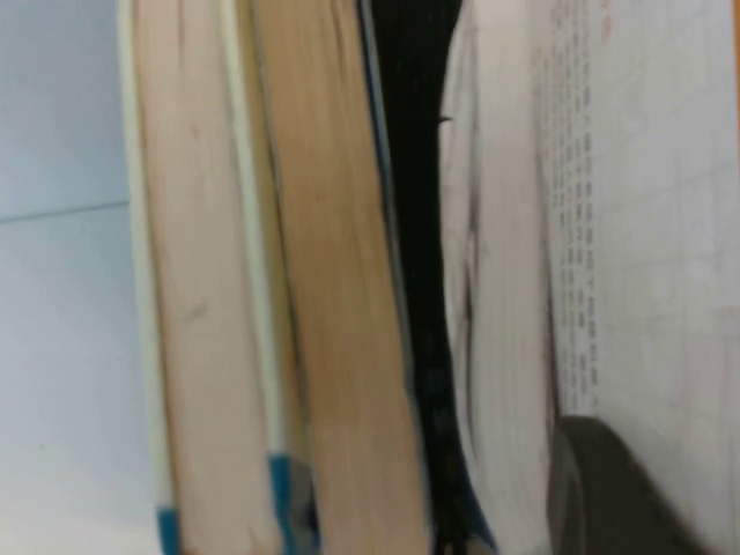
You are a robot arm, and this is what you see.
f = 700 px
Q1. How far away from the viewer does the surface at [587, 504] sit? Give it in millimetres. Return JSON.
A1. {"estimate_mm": 84}

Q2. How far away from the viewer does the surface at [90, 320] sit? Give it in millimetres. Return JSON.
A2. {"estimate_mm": 429}

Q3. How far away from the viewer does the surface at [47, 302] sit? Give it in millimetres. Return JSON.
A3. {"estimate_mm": 429}

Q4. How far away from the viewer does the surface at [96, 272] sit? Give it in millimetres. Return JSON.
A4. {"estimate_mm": 440}

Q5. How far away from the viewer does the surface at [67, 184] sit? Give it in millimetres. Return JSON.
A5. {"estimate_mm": 428}

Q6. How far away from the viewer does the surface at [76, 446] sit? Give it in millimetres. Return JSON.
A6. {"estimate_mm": 403}

